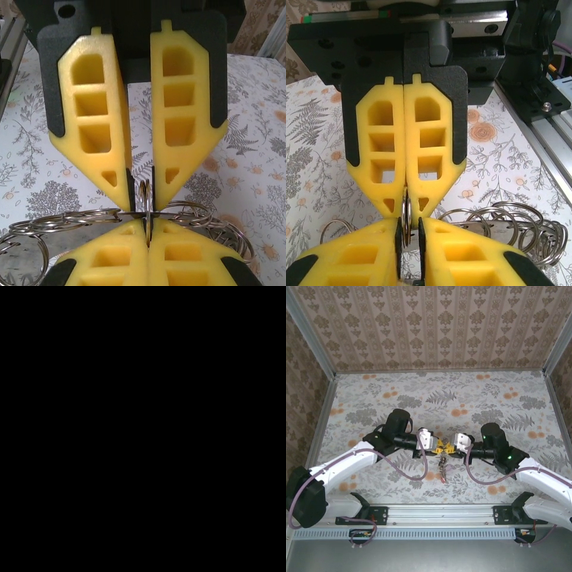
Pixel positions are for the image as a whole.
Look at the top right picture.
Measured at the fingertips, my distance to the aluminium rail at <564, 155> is 11.5 inches.
